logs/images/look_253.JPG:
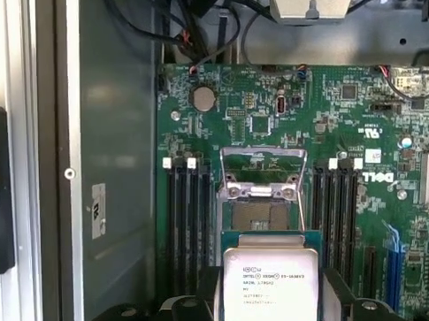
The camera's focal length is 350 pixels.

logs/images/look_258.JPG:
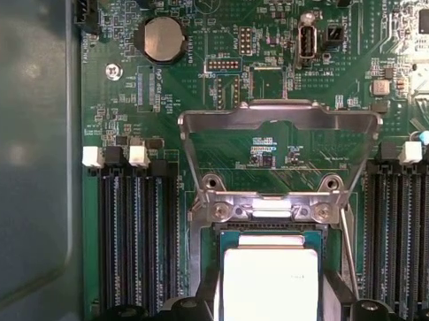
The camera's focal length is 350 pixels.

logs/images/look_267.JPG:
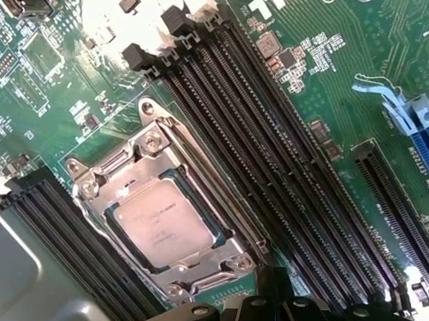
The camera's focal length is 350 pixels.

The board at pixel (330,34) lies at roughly 0.117m from the camera.
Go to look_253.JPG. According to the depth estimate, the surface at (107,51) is 0.209m from the camera.
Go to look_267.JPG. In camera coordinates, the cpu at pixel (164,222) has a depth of 0.162m.
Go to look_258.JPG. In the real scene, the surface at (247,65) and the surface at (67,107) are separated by 0.085m, point to point.
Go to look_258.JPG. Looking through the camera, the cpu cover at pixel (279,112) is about 0.099m away.
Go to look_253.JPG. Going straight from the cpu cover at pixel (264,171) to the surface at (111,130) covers 0.134m.
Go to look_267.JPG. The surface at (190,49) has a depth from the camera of 0.131m.
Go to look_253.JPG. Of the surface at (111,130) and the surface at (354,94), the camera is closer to the surface at (111,130).
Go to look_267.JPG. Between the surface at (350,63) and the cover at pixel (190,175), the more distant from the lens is the cover at pixel (190,175).
